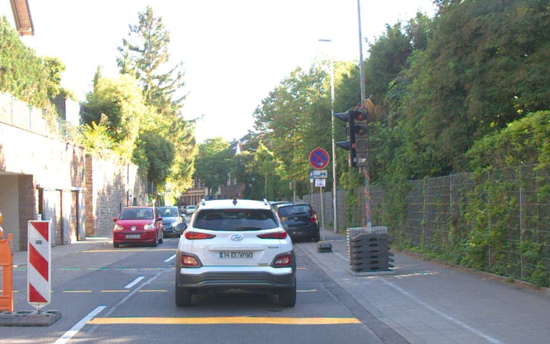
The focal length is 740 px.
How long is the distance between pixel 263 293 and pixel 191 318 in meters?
1.30

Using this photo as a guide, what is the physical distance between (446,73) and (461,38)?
1058mm

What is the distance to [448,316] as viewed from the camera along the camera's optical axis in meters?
9.57

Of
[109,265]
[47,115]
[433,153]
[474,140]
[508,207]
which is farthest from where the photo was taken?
[47,115]

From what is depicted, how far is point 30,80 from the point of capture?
1087 inches

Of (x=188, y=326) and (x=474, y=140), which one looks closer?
(x=188, y=326)

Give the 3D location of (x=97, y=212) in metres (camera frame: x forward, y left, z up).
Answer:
(34.82, 8.46, -1.85)

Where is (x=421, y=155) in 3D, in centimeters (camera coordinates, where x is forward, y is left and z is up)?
(1979, -380, 39)

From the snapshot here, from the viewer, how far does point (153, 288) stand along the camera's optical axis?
44.6ft

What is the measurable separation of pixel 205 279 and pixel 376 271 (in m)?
5.62

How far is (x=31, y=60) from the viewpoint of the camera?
2824 centimetres

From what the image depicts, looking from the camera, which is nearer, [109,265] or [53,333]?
[53,333]

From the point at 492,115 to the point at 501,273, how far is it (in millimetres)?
3995

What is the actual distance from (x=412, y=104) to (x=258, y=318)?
925cm

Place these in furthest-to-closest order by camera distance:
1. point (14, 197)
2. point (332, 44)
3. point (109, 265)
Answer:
point (332, 44) → point (14, 197) → point (109, 265)

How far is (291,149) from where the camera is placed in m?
71.4

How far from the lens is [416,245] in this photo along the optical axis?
20.1 meters

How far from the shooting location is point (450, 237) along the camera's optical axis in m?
17.1

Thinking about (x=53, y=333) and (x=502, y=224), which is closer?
(x=53, y=333)

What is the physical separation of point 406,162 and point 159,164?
33.7 meters

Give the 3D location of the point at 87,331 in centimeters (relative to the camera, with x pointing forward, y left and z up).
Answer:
(886, 229, -186)

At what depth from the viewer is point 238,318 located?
32.3ft

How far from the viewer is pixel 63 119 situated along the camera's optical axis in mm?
34674
